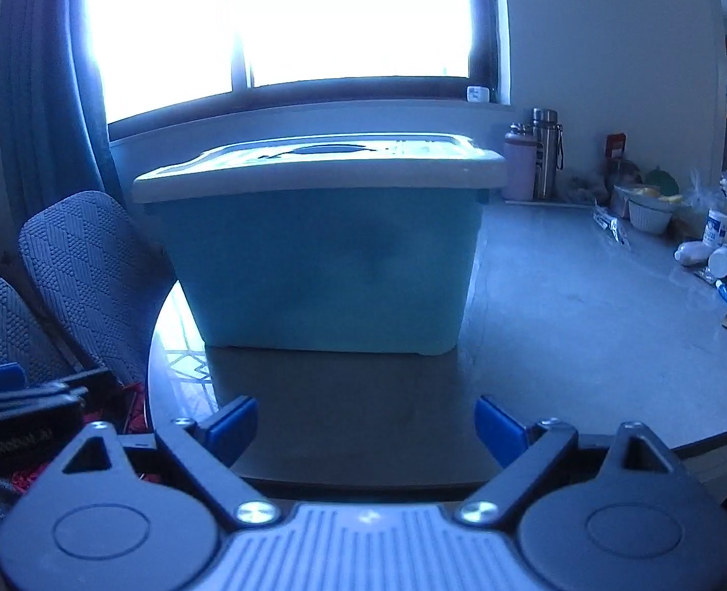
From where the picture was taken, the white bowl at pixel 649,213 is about 65.7 centimetres away.
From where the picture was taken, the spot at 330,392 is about 32.1 centimetres away.
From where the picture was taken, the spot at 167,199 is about 27.9 centimetres away.
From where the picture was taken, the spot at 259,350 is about 37.7 centimetres away.
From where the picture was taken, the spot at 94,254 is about 74.3 centimetres away.
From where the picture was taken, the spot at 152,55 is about 93.7 centimetres away.
